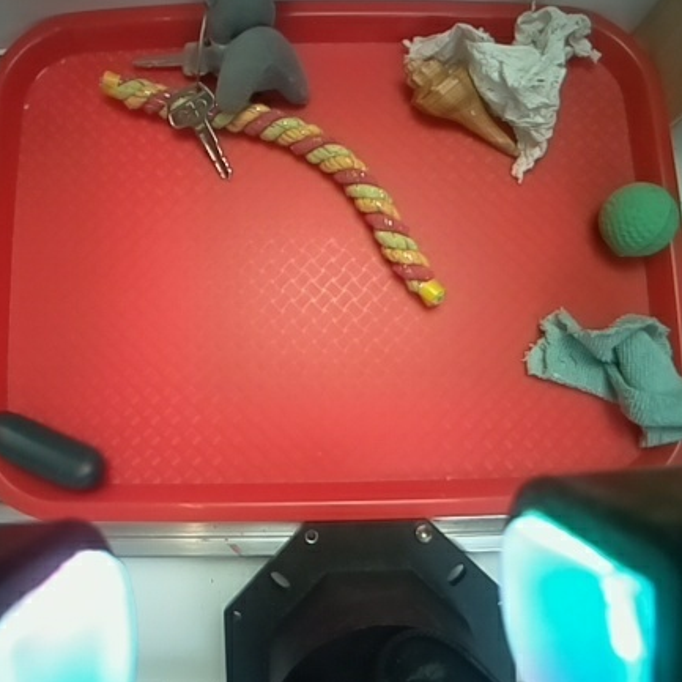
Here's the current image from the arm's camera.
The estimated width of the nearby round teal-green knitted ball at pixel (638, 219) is 1.7 inches.
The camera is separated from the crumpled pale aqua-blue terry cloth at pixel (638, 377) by 10.9 inches.
